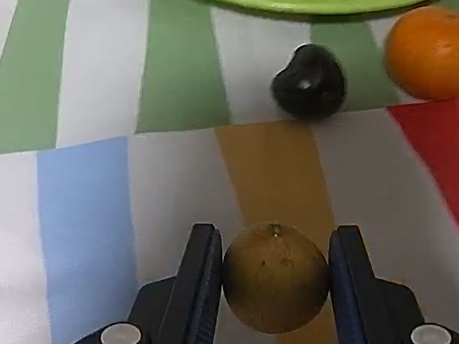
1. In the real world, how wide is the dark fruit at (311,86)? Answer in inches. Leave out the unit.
1.0
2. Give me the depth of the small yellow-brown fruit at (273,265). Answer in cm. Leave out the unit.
10.7
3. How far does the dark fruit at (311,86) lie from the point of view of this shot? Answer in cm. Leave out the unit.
18.7
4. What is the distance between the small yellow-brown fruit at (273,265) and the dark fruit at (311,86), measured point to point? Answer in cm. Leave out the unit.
9.1
